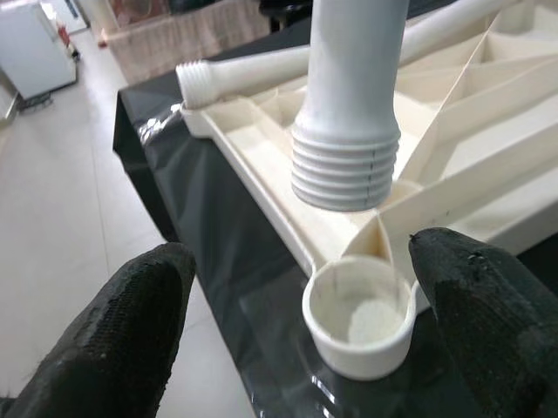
Check whether the spot at x=146, y=380 lies at a greater depth than the spot at x=461, y=68. Write 1 for yes and 0 for no. 0
Taking 50 cm as the threshold, is the spot at x=459, y=151 beyond it from the camera? Write 1 for yes and 0 for no. 0
Which is more close to camera, the spot at x=203, y=14 or the spot at x=227, y=124? spot at x=227, y=124
Tell me how far into the scene the spot at x=507, y=107 sits, measured from the camera. Use centimetres. 30.0
How far apart, point to point, are the spot at x=507, y=107 and the spot at x=227, y=124, in centimetres? 27.2
the depth at the spot at x=311, y=310, in centimetres? 17.9
Distance of the spot at x=459, y=151 relative to the spot at x=461, y=68, in centimetres? 11.1
